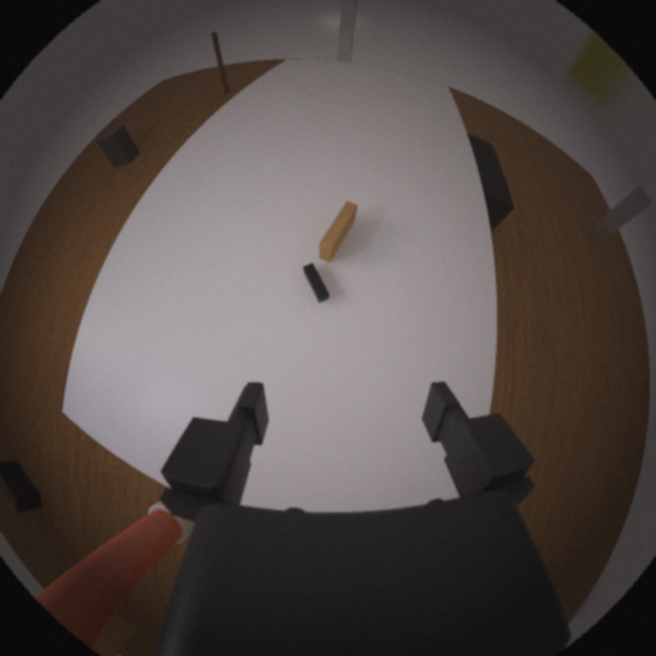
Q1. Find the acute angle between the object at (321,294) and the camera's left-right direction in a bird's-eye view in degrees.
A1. 64

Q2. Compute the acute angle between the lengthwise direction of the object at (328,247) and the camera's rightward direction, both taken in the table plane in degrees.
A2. 64

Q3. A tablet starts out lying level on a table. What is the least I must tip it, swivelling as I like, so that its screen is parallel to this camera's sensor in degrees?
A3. 15

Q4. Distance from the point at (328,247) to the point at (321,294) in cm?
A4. 8.1

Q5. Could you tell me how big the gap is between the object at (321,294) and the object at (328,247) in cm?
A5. 2.4

